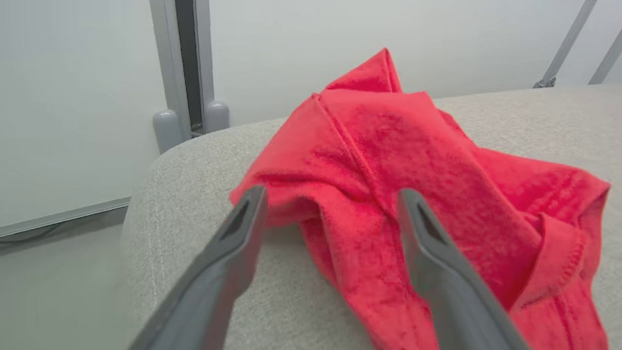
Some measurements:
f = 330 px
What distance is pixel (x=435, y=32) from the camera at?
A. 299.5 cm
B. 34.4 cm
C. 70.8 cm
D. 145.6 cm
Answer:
C. 70.8 cm
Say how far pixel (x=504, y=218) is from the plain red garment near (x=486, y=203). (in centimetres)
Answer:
0.9 cm
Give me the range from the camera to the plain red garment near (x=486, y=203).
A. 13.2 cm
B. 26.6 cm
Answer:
A. 13.2 cm
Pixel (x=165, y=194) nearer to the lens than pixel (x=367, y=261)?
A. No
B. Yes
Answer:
A. No
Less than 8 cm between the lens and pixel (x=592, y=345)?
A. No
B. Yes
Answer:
A. No
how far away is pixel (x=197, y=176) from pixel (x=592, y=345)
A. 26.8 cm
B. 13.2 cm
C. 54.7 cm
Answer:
A. 26.8 cm
